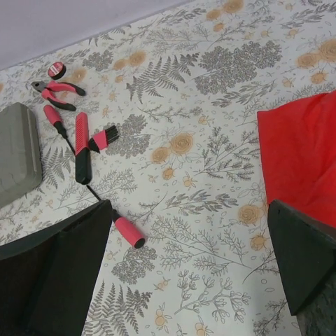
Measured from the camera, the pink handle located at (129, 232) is 40.5 cm away.
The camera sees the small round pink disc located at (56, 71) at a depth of 64.5 cm.
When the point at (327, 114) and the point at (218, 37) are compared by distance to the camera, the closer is the point at (327, 114).
